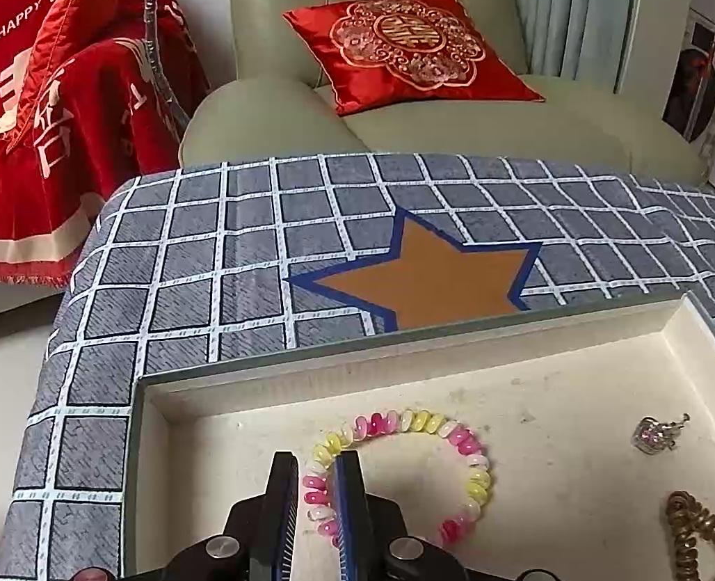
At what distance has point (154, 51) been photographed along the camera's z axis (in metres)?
0.576

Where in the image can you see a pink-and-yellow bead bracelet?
[460,436]

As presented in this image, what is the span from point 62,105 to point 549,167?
69.0cm

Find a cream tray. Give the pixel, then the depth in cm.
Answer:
[579,335], 19.5 cm

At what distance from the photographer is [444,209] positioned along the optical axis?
0.975 ft

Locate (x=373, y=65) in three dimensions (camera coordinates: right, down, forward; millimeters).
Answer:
(36, -416, 714)

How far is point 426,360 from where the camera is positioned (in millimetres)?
178

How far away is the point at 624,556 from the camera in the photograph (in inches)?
4.96

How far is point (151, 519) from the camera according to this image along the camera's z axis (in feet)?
0.399

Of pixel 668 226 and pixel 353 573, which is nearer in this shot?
pixel 353 573

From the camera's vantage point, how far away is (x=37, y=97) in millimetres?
627

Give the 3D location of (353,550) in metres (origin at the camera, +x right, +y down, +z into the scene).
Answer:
(0.000, 0.051, 0.075)

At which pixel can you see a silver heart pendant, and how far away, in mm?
(656,434), 162 mm

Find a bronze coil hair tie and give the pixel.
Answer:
[705,551]

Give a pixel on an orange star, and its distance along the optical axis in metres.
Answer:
(426,283), 0.239 metres

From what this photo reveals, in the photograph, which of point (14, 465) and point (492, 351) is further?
point (14, 465)

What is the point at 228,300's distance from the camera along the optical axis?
0.226m

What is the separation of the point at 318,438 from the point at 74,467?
113 millimetres

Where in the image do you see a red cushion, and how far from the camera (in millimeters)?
(405, 53), 723 millimeters

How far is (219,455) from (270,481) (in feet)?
0.240

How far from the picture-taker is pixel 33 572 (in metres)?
0.109

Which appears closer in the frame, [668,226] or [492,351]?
[492,351]

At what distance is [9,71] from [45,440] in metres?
1.308
